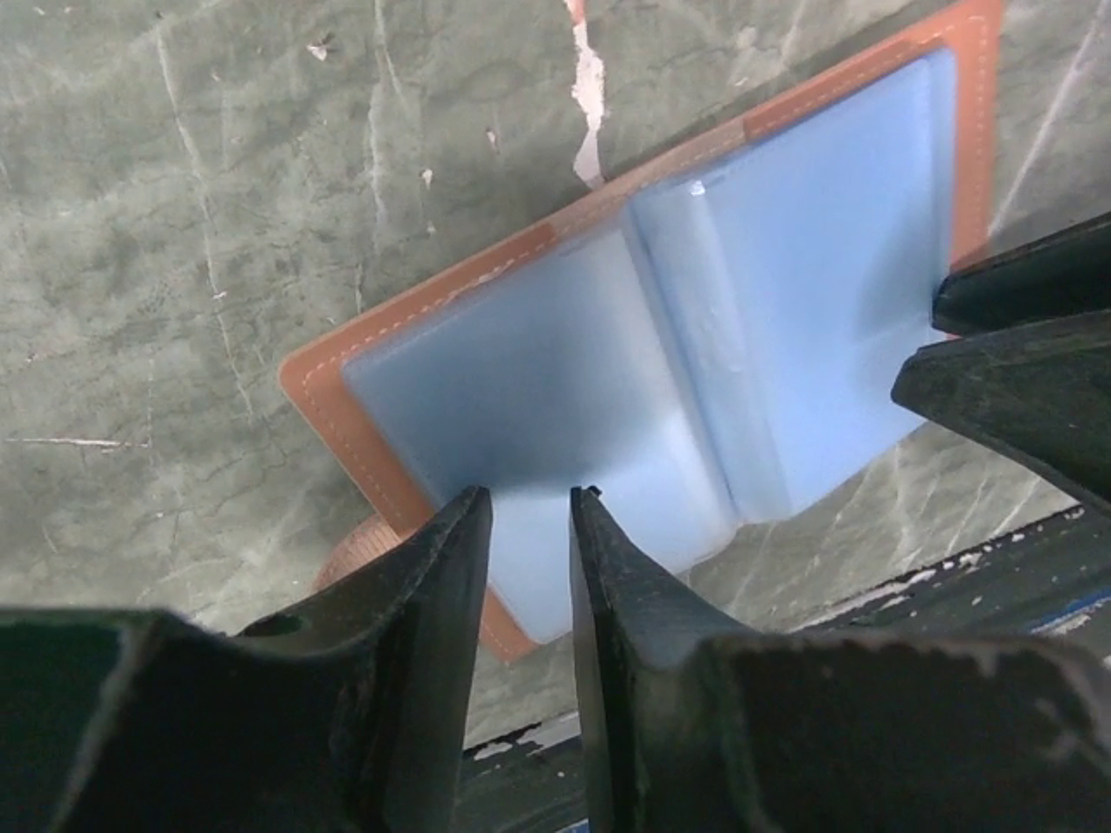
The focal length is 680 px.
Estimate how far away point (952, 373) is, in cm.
13.3
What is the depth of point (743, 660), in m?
0.034
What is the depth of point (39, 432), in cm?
11.9
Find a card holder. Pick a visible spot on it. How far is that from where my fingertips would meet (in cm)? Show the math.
Where the fingertips would meet: pixel (559, 506), depth ≈ 14.9 cm
Card holder: pixel (688, 342), depth ≈ 15.2 cm
Forward = object depth - fingertip depth = 15.2 - 14.9 = 0.3 cm
Right of the fingertips ≈ 2.9 cm
Down from the fingertips ≈ -3.6 cm
Distance = √(forward² + right² + down²) = √(0.3² + 2.9² + (-3.6)²) = 4.6 cm
